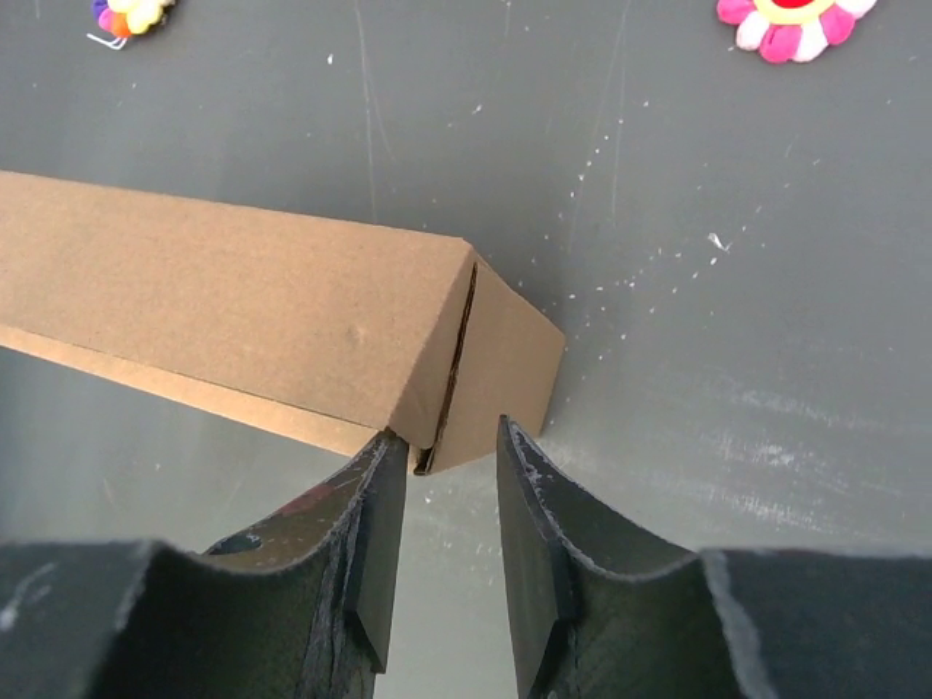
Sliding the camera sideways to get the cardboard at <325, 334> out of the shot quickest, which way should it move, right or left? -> Right.
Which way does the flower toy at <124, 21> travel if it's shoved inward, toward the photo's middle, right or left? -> Right.
